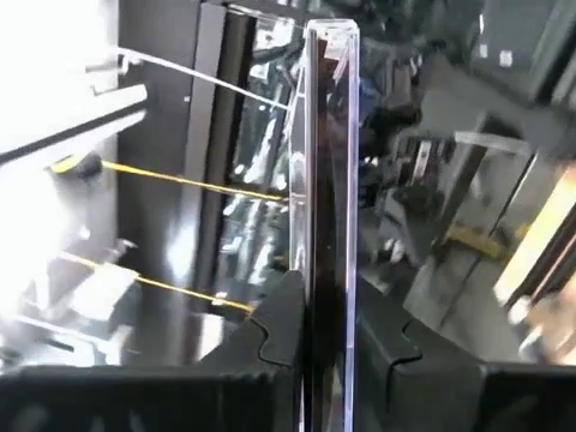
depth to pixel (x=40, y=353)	3.31 m
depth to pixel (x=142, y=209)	3.88 m
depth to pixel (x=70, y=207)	3.30 m
